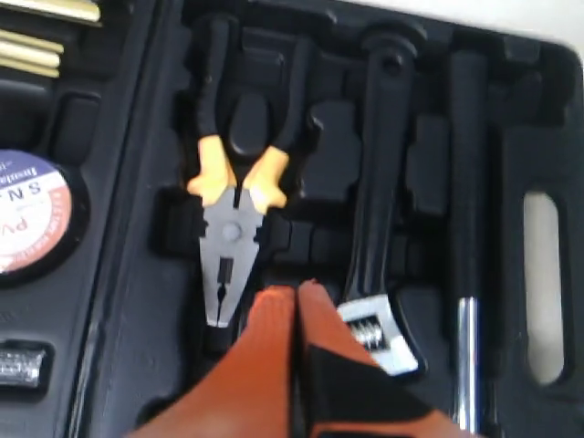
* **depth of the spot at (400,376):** 19 cm
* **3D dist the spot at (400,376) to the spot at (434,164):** 10 cm
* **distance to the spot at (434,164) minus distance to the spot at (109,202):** 3 cm
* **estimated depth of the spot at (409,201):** 21 cm
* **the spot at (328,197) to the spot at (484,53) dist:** 12 cm
